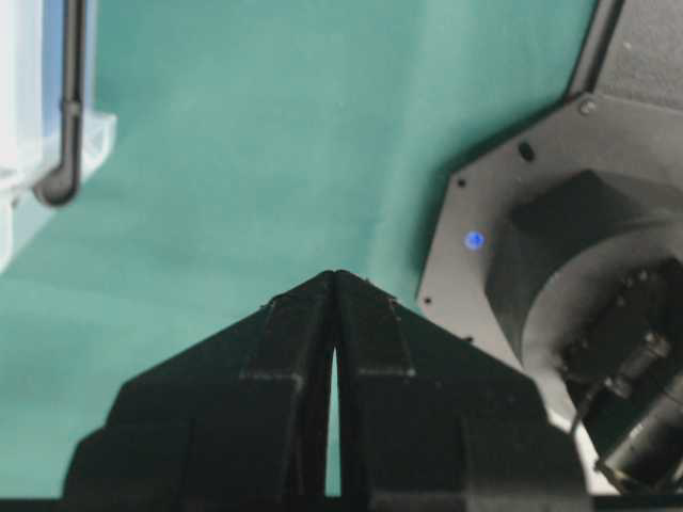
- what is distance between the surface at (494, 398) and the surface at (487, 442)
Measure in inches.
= 0.3
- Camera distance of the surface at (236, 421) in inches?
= 3.2
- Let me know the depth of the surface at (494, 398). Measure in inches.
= 3.4
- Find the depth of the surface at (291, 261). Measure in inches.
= 17.4
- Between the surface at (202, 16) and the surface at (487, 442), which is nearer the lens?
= surface at (487, 442)
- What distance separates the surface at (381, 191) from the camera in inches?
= 16.6
